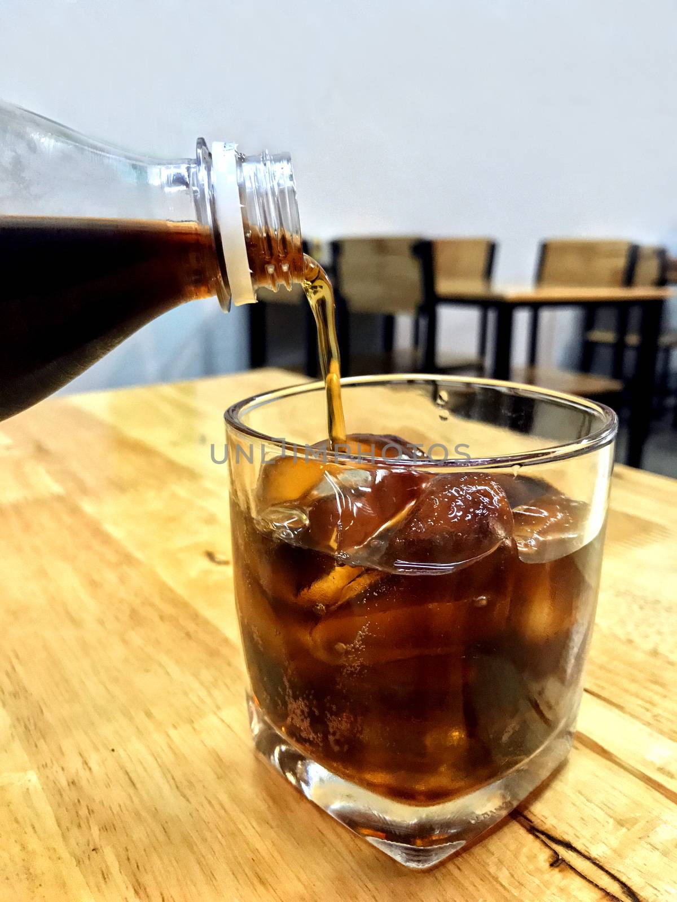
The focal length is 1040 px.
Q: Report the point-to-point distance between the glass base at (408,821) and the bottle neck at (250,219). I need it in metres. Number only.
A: 0.121
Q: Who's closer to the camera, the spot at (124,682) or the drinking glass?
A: drinking glass
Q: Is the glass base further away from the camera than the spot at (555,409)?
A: No
